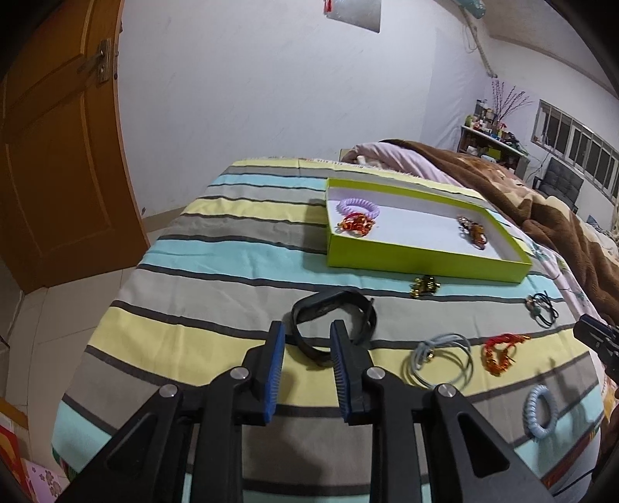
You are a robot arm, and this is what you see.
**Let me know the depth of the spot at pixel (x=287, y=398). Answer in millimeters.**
128 millimeters

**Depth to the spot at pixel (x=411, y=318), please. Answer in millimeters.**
181 millimeters

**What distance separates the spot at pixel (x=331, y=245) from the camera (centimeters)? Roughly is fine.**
21 centimeters

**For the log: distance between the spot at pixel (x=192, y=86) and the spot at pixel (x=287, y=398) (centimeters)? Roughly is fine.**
128 centimeters

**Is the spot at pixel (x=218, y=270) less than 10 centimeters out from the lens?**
no

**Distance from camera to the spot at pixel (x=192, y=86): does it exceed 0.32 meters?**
yes

